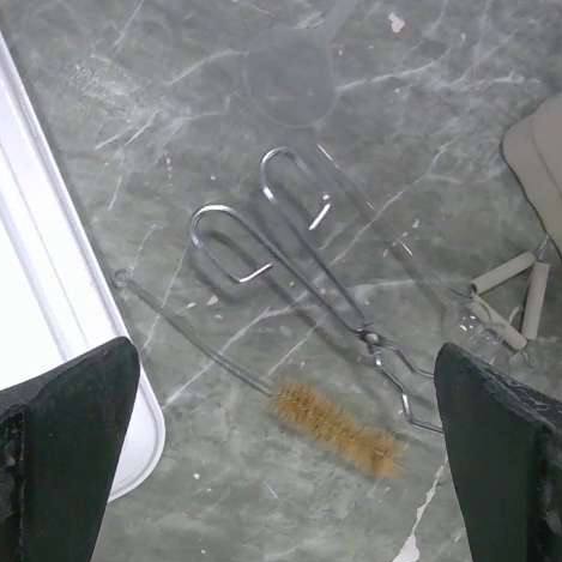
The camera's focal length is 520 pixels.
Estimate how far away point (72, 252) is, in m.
0.267
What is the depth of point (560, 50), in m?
0.391
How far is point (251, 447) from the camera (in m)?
0.309
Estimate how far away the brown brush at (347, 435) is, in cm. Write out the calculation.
Physical size ≈ 9.0 cm
Edges: (274, 392), (398, 465)
Apparent size = √((398 − 274)² + (465 − 392)²) = 144 px
Distance from the camera = focal length × physical size ÷ apparent size = 520 × 9.0 ÷ 144 = 32.5 cm
